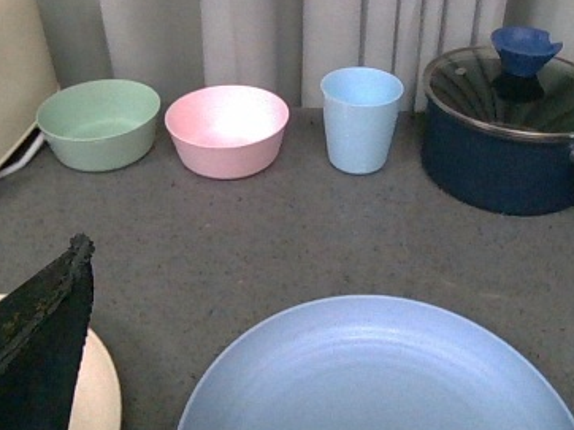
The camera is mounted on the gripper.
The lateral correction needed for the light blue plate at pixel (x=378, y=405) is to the right.
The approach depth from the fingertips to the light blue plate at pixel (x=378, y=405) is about 6.6 in.
